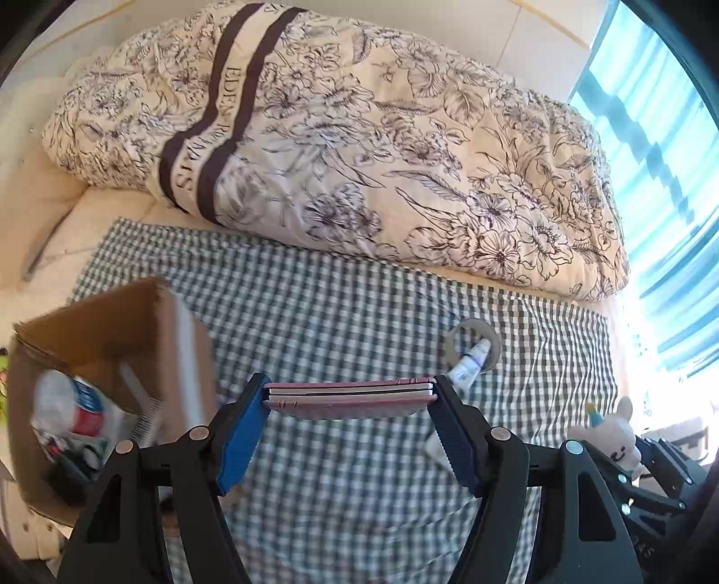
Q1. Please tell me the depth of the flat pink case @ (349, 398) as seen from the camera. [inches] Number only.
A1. 4.0

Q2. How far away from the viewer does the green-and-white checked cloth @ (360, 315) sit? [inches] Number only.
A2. 14.4

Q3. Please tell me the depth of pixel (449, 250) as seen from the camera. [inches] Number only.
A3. 14.8

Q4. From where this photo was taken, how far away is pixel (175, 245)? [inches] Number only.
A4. 14.7

